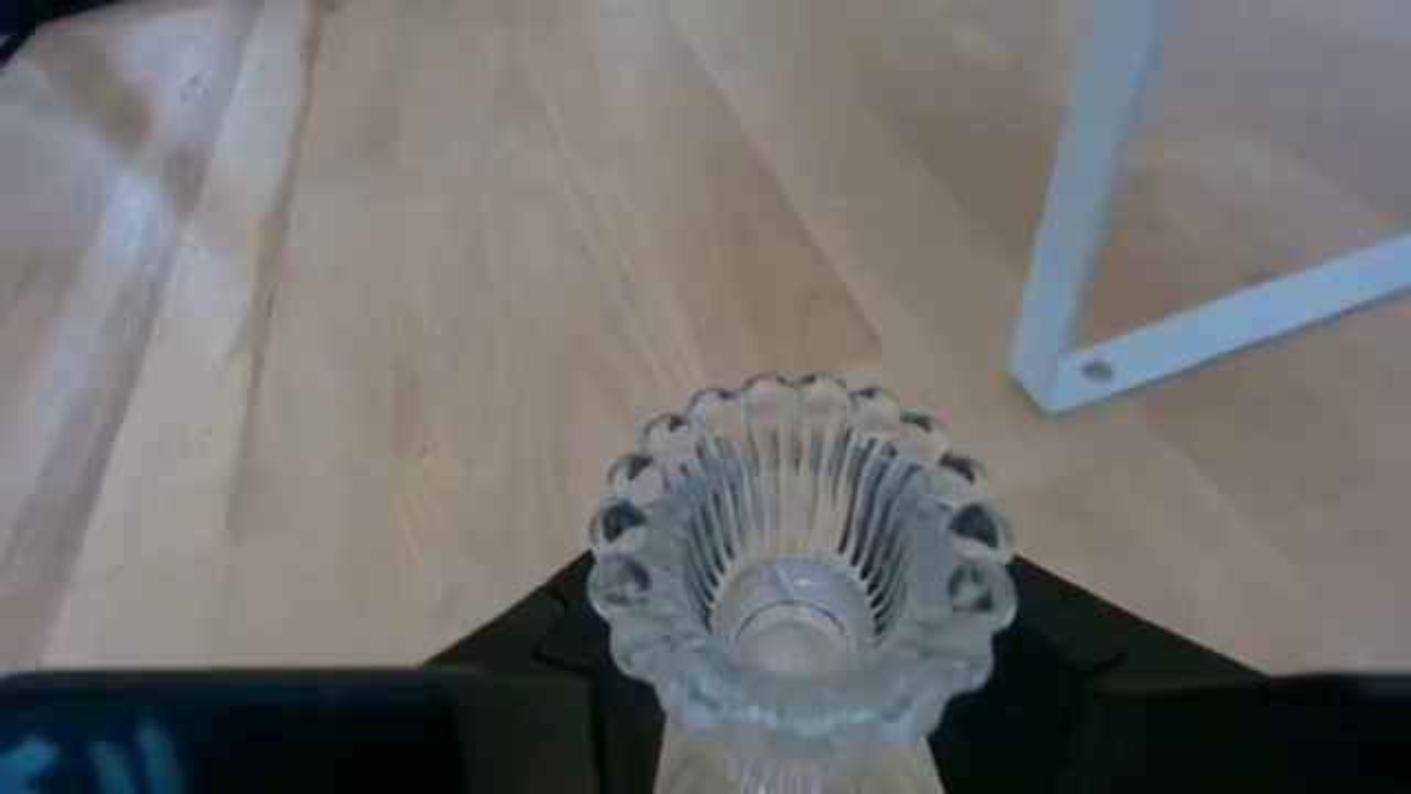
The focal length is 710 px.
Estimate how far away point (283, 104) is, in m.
0.350
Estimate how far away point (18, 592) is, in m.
0.202
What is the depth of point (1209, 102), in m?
0.230
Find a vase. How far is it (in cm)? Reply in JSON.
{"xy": [801, 587], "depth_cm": 8.6}
